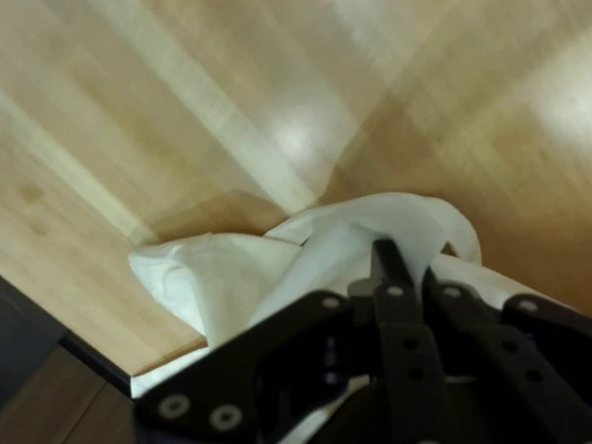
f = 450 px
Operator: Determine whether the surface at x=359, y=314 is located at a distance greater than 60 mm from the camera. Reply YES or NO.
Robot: YES
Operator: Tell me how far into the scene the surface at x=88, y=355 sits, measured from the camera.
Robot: 2606 mm
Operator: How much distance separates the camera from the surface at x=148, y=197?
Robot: 336 mm
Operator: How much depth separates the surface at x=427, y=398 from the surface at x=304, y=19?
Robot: 155 mm
